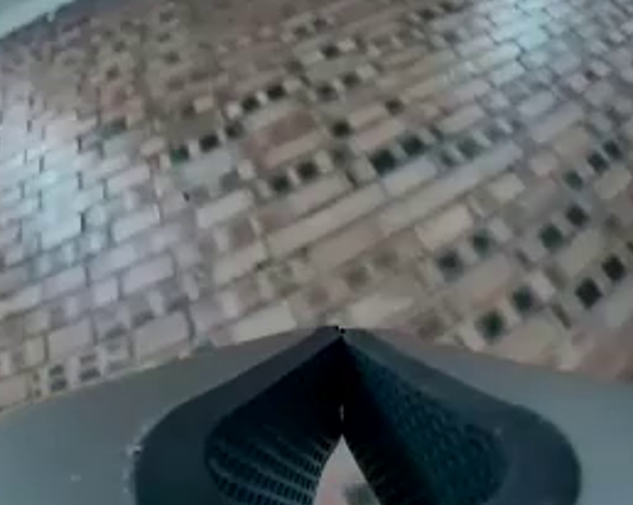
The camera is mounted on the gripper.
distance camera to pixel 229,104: 82.6 centimeters
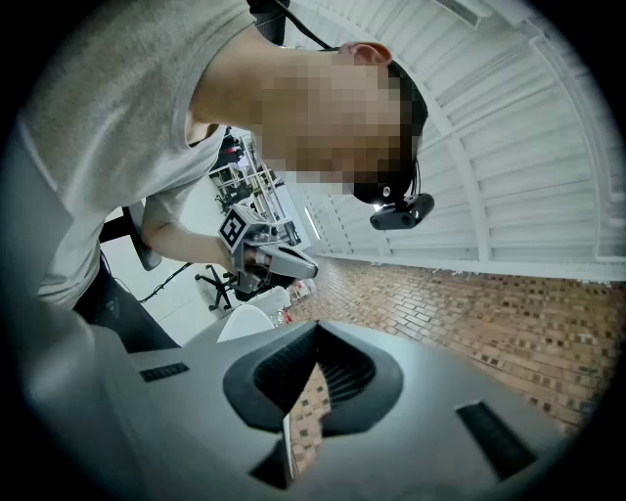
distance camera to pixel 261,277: 25.7 centimeters
